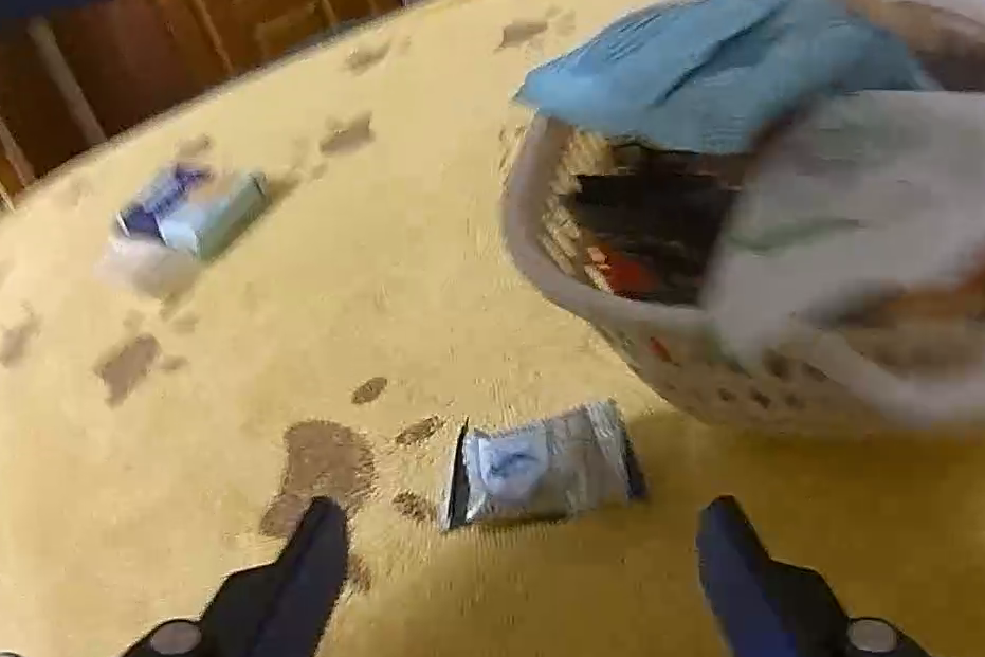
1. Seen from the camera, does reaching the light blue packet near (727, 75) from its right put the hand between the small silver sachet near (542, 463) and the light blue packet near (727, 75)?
no
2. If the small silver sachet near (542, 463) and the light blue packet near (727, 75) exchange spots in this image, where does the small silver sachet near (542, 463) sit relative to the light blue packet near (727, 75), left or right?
right
